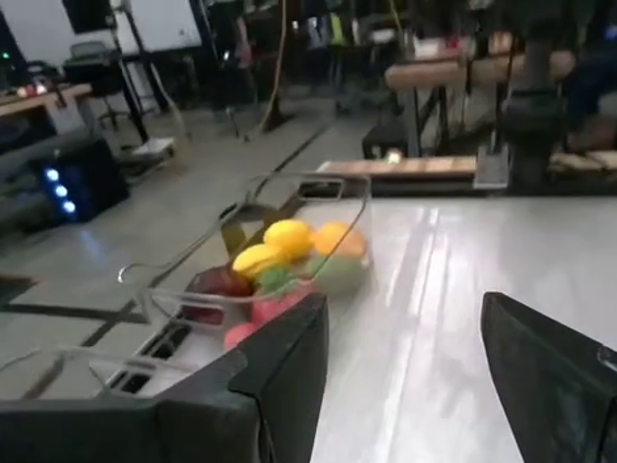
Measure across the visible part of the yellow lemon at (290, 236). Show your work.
Actual size ≈ 5.7 cm
Opposite edges: (273, 225), (309, 249)
Size in pixels = √((309 − 273)² + (249 − 225)²) = 43 px
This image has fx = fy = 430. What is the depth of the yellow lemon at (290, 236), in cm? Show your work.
Distance = focal length × actual size / size in pixels = 430 × 5.7 / 43 = 57.0 cm
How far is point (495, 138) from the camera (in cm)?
80.7
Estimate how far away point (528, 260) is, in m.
0.50
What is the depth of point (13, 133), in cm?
293.8
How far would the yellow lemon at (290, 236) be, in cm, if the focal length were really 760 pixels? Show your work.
Distance = focal length × actual size / size in pixels = 760 × 5.7 / 43 = 100.7 cm
